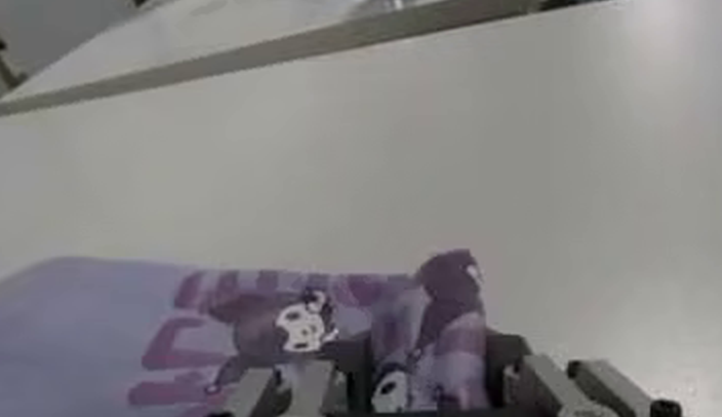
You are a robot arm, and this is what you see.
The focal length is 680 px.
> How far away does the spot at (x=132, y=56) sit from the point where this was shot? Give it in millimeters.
About 753 mm.
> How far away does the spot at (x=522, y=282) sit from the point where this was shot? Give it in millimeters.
About 252 mm.
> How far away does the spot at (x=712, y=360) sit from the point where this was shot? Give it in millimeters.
About 193 mm.
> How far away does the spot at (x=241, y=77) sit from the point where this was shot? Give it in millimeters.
About 567 mm.
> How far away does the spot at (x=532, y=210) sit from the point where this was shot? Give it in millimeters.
About 287 mm.
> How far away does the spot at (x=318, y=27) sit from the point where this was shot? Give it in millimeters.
About 609 mm.
